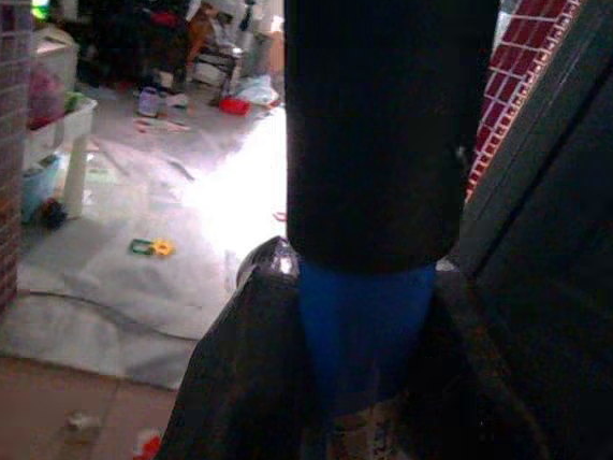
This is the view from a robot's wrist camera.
How far away does the spot at (577, 121) sit from the point where this was shot?
Answer: 31.6 inches.
The spot at (545, 116) or the spot at (19, 301): which one is nearer the camera?
Answer: The spot at (545, 116).
Give me the range from the camera to the spot at (89, 375).
Answer: 39.8 inches.
How much is the distance from the spot at (369, 322) to the spot at (545, 116)?
Answer: 35.1 inches.
Can you tell how far the spot at (467, 317) is from the camera?
Answer: 2.6 inches.
